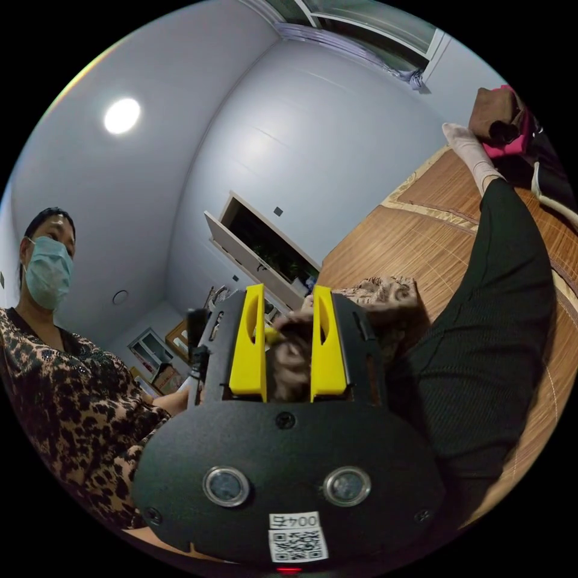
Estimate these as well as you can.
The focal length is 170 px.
<question>what is distance of the surface at (395, 173) to the camera
1: 654 cm
2: 139 cm
3: 302 cm</question>
<answer>2</answer>
<question>Assess if the surface at (264, 409) is at a larger distance from the camera than the surface at (353, 198).
1: No
2: Yes</question>
<answer>1</answer>
<question>What's the z-distance of the surface at (311, 206) from the camera?
1: 420 cm
2: 867 cm
3: 98 cm
4: 203 cm</question>
<answer>4</answer>
<question>depth check: the surface at (357, 200) vs the surface at (268, 191), which is farther
1: the surface at (357, 200)
2: the surface at (268, 191)</question>
<answer>2</answer>
<question>The surface at (303, 245) — depth?
1: 458 cm
2: 241 cm</question>
<answer>2</answer>
<question>how far away is the surface at (264, 409) from the surface at (357, 200)
1: 222 cm
2: 438 cm</question>
<answer>1</answer>
<question>Please give distance of the surface at (353, 198) from the surface at (395, 173).
1: 60 cm
2: 28 cm</question>
<answer>1</answer>
